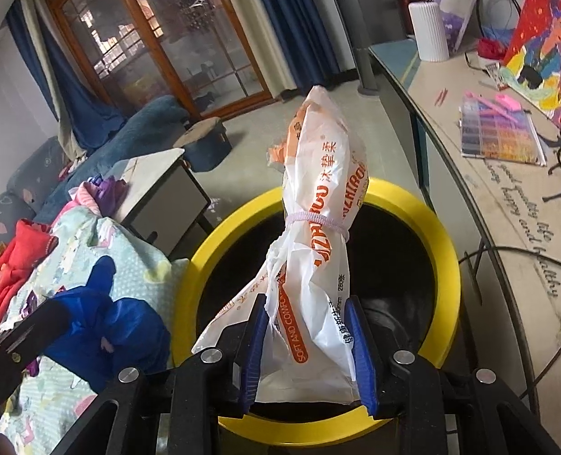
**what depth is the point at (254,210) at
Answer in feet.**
1.1 ft

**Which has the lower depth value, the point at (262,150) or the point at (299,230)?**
The point at (299,230)

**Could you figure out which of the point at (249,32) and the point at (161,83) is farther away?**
The point at (161,83)

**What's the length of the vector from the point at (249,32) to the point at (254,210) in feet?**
6.0 ft

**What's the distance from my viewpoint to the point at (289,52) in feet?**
5.3 ft

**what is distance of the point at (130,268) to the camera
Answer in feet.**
0.8 ft

